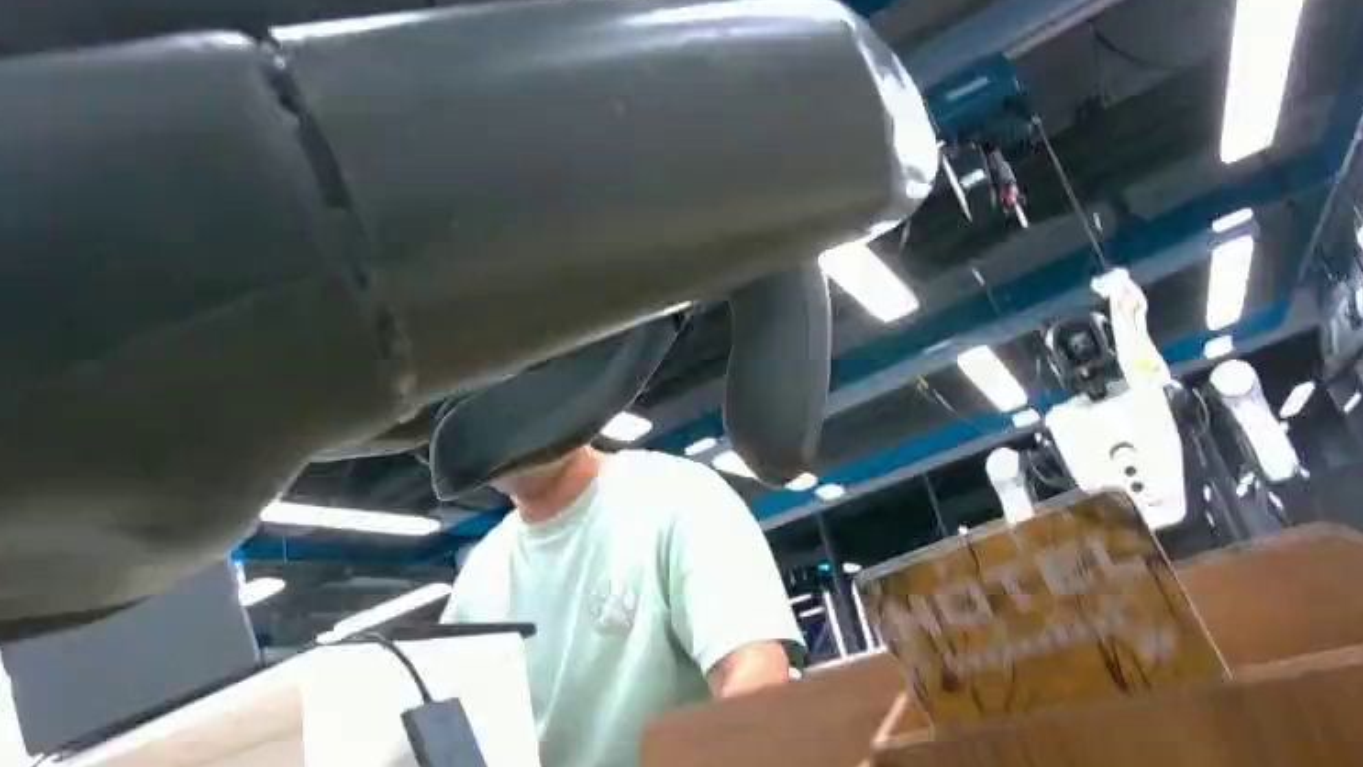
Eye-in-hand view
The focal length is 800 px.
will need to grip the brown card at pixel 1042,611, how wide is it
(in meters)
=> Maybe 0.038m.
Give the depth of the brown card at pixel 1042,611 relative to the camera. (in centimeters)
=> Approximately 15.5cm.
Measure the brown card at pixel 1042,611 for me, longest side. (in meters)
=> I'd guess 0.056m.
